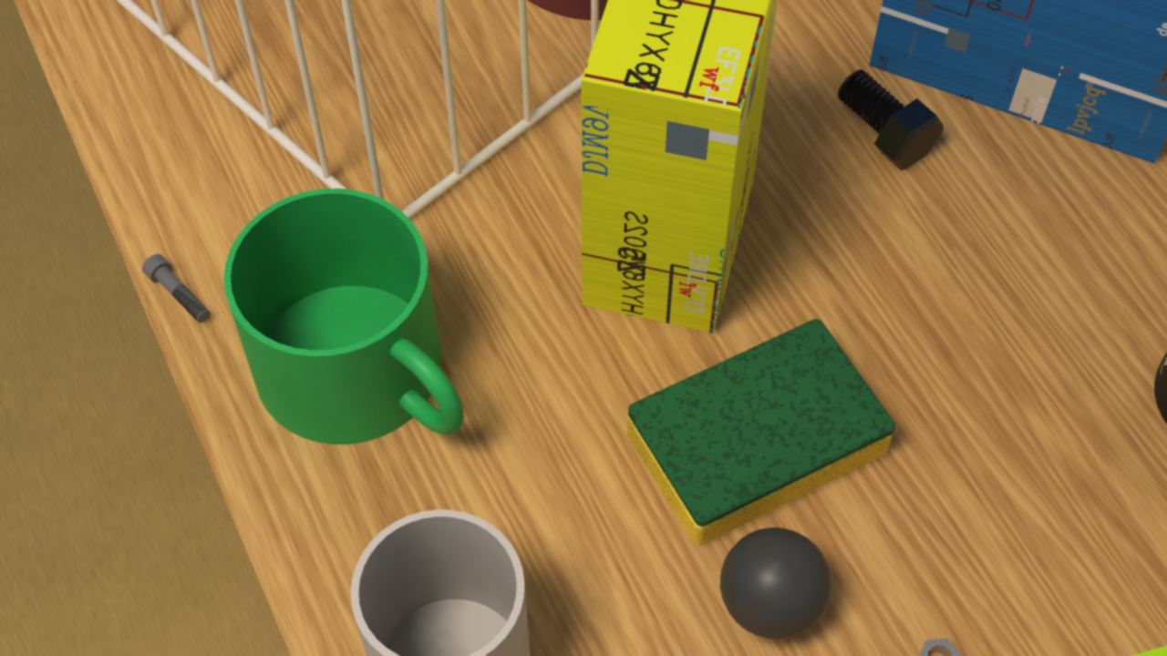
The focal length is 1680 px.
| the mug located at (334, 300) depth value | 81.4cm |
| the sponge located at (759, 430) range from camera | 74.9cm |
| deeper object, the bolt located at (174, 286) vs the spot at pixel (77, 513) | the spot at pixel (77, 513) |
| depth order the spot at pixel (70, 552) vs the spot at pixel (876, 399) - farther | the spot at pixel (70, 552) |
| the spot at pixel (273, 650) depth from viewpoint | 149.1cm |
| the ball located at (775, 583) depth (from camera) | 69.0cm |
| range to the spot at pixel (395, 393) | 75.5cm |
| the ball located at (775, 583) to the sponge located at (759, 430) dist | 8.4cm |
